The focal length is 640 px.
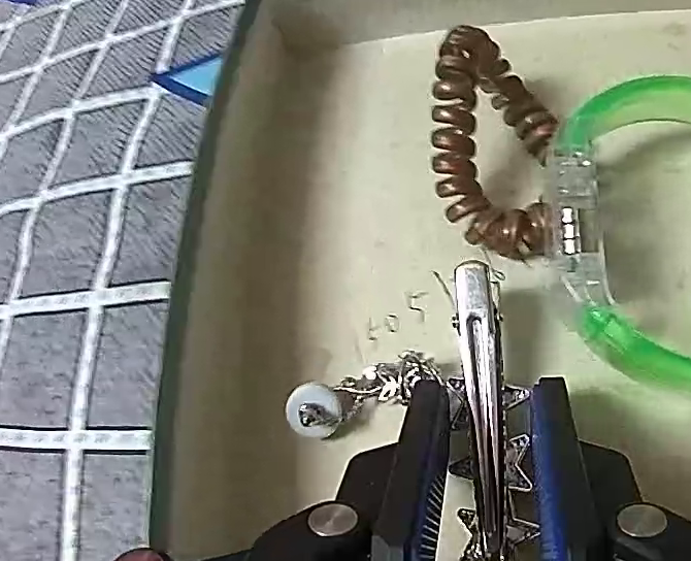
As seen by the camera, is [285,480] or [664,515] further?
[285,480]

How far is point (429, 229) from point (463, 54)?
4.4 cm

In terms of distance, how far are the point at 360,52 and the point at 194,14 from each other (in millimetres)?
91

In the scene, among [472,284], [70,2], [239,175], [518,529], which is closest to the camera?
[518,529]

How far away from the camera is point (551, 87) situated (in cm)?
17.0

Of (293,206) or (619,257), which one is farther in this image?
(293,206)

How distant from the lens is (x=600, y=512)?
7.6cm

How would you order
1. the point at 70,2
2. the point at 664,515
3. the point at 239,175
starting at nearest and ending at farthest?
the point at 664,515, the point at 239,175, the point at 70,2

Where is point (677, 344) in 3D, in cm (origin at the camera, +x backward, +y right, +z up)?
(-12.6, 7.2, -1.5)

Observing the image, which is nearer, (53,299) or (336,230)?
(336,230)

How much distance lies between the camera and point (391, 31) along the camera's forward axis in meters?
0.194

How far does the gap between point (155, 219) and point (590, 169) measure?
128 millimetres

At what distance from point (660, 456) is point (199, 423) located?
0.310 feet

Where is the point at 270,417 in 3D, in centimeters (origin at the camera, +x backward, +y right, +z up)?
(-14.2, -1.8, -3.1)

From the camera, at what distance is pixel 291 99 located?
18.7 centimetres

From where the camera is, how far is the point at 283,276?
160 mm

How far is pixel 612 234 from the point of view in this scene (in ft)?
0.468

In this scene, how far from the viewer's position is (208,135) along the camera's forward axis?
0.153 meters

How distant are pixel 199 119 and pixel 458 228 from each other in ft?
0.338

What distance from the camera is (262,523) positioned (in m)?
0.131

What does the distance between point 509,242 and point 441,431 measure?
5.7 cm

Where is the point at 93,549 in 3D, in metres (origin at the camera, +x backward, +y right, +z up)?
(-0.145, -0.068, -0.068)

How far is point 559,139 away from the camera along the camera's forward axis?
0.428 feet
